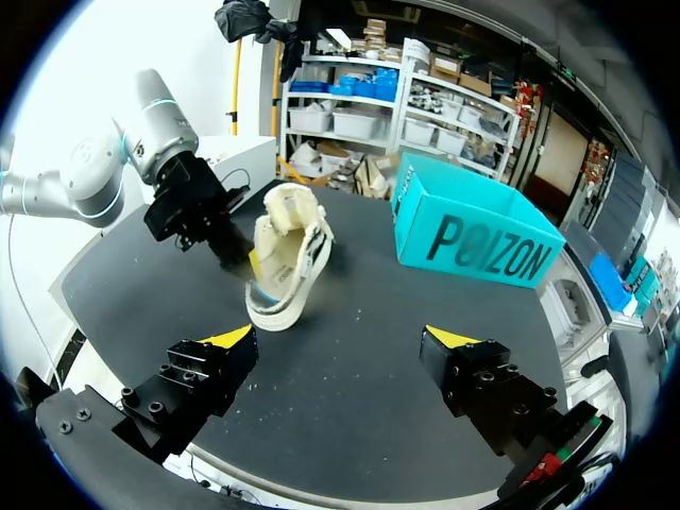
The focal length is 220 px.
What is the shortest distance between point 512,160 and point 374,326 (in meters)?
2.853

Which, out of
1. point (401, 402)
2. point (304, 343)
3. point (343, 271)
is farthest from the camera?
point (343, 271)

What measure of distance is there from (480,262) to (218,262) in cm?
51.6

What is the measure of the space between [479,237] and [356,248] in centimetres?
24.8

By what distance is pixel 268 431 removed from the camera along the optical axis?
184mm

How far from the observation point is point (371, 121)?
1.880 metres

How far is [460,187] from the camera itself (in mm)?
569

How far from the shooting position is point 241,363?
8.5cm

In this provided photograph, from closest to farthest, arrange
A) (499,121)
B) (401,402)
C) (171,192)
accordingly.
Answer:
(171,192) → (401,402) → (499,121)

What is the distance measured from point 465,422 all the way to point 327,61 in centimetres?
269.6

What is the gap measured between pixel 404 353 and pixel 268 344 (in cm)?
18.8

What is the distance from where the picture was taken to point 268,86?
175.5cm

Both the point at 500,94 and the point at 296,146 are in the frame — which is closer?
the point at 500,94

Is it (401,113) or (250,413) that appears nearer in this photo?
(250,413)

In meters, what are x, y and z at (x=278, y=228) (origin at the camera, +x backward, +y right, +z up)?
(-0.350, -0.100, 0.038)

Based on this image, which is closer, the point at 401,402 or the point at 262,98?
the point at 401,402

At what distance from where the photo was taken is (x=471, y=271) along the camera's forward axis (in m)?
0.413

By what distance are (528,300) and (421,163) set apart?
453 mm

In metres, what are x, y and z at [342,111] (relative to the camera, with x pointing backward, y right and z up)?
(-1.940, 0.012, 1.427)

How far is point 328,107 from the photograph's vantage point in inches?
77.17

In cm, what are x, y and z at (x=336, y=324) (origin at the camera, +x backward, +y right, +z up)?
(-31.4, -0.7, -10.4)

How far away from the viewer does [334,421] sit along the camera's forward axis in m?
0.206

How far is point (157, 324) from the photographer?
0.253 m
